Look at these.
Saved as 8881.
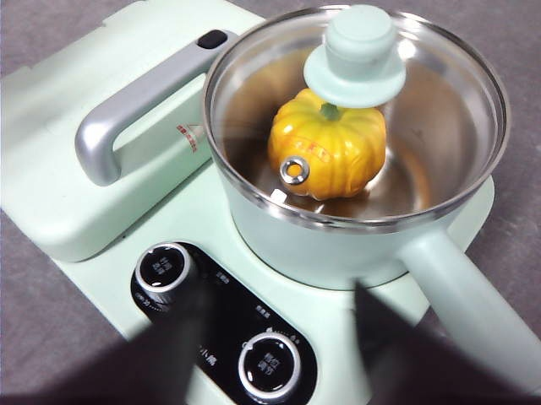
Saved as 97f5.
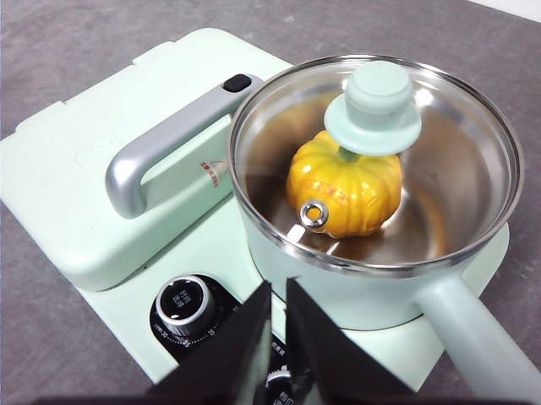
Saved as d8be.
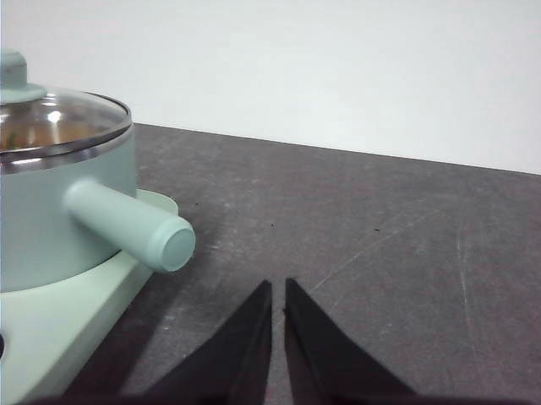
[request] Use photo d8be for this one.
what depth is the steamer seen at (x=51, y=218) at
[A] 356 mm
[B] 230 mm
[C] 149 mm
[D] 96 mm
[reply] B
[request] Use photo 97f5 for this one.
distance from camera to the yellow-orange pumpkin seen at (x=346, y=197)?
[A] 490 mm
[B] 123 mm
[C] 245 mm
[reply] C
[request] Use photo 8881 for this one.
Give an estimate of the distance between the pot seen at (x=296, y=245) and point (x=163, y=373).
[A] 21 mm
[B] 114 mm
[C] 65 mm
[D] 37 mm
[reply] B
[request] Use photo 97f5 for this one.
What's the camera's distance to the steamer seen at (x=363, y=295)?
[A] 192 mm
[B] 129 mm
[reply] A
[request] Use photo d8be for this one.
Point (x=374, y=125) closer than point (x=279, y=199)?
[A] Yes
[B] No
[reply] B
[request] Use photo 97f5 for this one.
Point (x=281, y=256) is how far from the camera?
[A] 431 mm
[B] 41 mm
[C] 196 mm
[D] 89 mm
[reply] C
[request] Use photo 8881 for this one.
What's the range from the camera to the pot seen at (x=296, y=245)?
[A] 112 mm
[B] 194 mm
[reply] B
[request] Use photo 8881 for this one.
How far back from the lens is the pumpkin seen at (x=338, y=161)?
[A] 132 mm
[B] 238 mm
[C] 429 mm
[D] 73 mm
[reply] B
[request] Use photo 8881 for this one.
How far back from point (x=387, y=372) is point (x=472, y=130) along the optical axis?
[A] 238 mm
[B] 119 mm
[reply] B
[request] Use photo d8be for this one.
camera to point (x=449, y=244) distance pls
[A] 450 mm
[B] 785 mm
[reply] A
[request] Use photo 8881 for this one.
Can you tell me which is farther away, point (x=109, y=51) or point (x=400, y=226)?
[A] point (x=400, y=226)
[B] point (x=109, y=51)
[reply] B
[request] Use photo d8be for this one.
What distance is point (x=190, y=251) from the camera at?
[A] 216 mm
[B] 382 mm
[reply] A
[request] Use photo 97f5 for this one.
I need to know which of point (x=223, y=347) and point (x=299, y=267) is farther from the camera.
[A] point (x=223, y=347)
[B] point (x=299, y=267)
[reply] B
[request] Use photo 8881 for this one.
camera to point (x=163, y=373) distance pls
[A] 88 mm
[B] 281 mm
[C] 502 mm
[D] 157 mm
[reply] A
